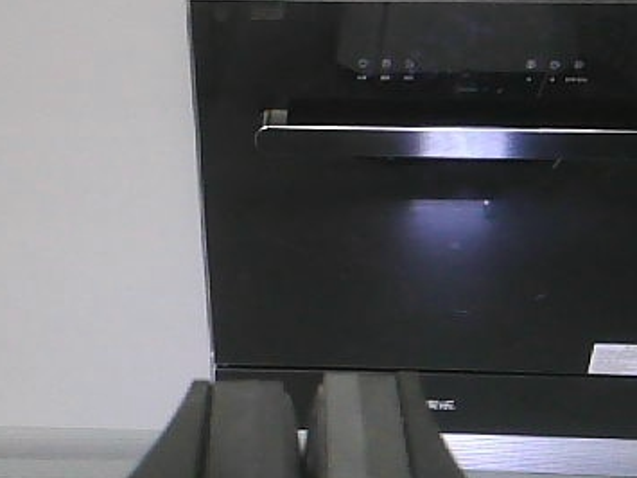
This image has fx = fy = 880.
**Question:** Range to the point at (307,390)?
a) 1136 mm
b) 5498 mm
c) 1922 mm
d) 3251 mm
**Answer:** a

**Question:** I'd like the distance from the camera to the point at (113,309).
a) 2283 mm
b) 1573 mm
c) 3314 mm
d) 1084 mm
**Answer:** d

**Question:** the point at (487,229) further than 2000 mm from cam
a) No
b) Yes
**Answer:** a

**Question:** How far is the point at (167,247) from where the picture was taken?
a) 1034 mm
b) 2092 mm
**Answer:** a

**Question:** In this picture, how far from the camera is the point at (76,184)?
a) 4646 mm
b) 2150 mm
c) 995 mm
**Answer:** c

**Question:** What is the Euclidean distance between the point at (113,283) and the point at (113,309)?
a) 23 mm
b) 8 mm
c) 13 mm
d) 40 mm
**Answer:** d

**Question:** Tell me how far into the scene the point at (429,236) sits, measured from the camera.
a) 1013 mm
b) 1809 mm
**Answer:** a

**Question:** Camera-to-point at (113,283) range?
a) 1063 mm
b) 638 mm
**Answer:** a

